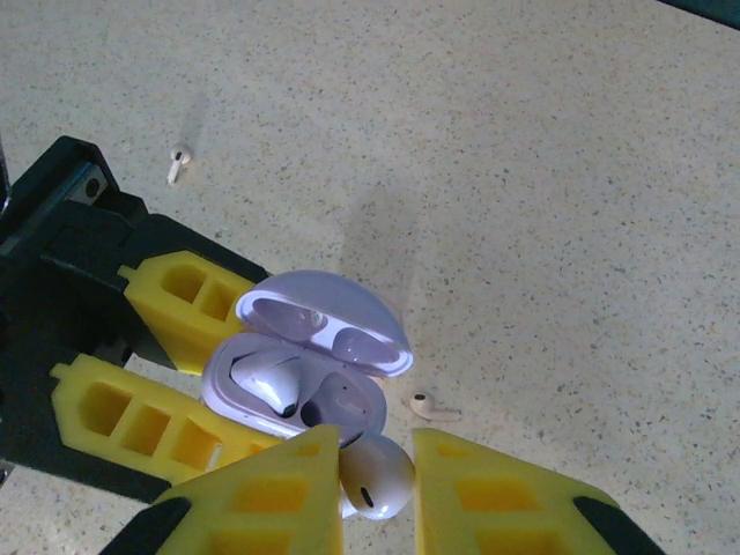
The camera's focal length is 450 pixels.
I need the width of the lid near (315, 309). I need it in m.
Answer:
0.020
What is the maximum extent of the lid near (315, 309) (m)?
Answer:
0.041
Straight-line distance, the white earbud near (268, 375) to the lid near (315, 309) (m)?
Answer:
0.019
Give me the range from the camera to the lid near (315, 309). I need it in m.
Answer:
0.108
